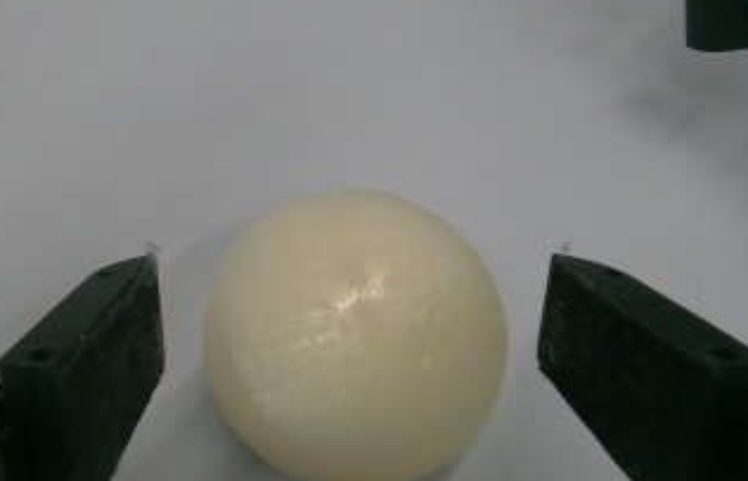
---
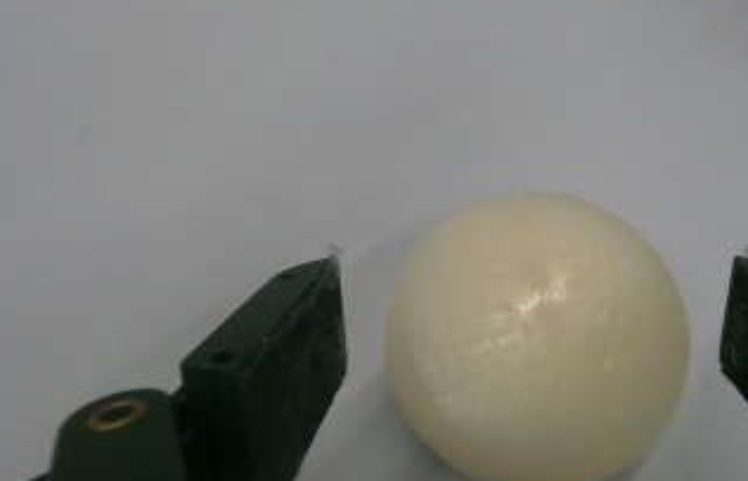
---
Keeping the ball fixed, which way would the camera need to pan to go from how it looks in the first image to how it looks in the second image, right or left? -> left
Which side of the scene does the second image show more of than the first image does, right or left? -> left
